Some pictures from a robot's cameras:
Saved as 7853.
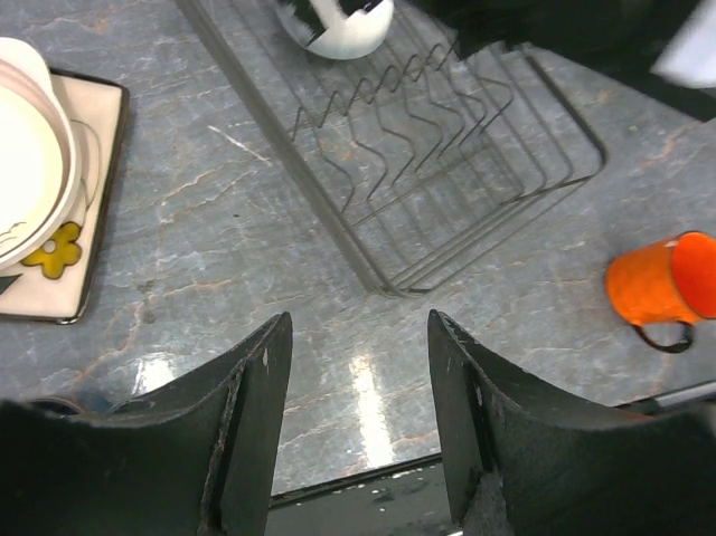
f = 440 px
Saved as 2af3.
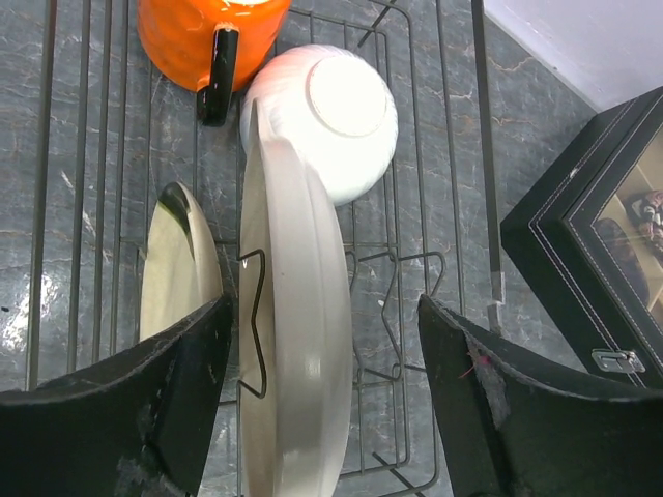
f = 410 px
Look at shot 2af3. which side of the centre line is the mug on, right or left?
Left.
